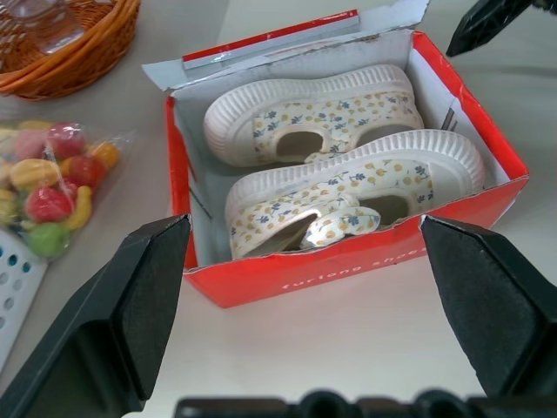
**Give the range difference of pixel <320, 349> relative to pixel <429, 219>.**
11.9 centimeters

**How far away does pixel <207, 91> sit from the point where this was shot?**
25.1 centimeters

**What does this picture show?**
A robot or hand-held gripper is positioned over an open red and white box holding a pair of floral-patterned shoes on a pale surface.

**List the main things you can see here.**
A pair of shoes in an open box, a bag of colourful toy-like fruit, a wicker basket, a white item with holes, and dark gripper jaws.

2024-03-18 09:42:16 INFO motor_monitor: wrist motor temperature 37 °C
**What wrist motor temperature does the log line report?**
37 °C

**Give an estimate of the distance between pixel <410, 178> and the shoes at pixel <332, 165>.**
4.5 centimeters

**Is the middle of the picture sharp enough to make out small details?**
Yes, reasonably sharp.

**The shoes at pixel <332, 165> or pixel <470, 269>: which one is nearer the camera?**
pixel <470, 269>

